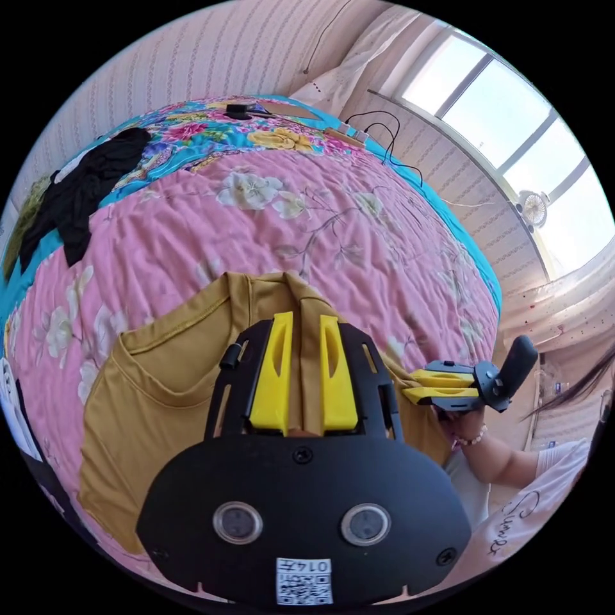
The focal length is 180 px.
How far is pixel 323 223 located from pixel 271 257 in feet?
0.370

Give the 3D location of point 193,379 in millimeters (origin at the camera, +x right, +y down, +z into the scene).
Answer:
(-122, 68, 158)

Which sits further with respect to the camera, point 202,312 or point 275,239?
point 275,239

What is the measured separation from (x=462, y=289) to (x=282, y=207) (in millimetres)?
482

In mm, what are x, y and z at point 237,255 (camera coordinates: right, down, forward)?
(-94, -77, 218)

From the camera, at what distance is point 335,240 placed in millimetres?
275

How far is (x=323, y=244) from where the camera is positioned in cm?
26.4

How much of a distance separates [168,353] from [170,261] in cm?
11.3

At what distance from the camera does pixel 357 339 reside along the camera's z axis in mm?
97

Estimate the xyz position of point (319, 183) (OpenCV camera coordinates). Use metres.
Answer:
(0.020, -0.274, 0.322)

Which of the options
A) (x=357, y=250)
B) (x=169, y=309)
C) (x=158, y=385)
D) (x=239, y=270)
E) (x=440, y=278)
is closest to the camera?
(x=158, y=385)

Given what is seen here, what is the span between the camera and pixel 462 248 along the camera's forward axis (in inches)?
19.39

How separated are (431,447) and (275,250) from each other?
390 millimetres

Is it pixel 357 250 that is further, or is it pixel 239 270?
pixel 357 250

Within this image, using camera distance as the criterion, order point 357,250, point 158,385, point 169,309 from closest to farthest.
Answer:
1. point 158,385
2. point 169,309
3. point 357,250

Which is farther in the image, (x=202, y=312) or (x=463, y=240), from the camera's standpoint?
(x=463, y=240)

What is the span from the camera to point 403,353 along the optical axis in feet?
0.796

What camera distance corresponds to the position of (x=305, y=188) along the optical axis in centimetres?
30.0

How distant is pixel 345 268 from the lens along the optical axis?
0.266 meters

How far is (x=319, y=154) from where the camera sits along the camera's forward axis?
40.6cm

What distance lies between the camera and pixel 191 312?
179mm

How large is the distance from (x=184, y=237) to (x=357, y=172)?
475 mm

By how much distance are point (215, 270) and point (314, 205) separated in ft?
0.676
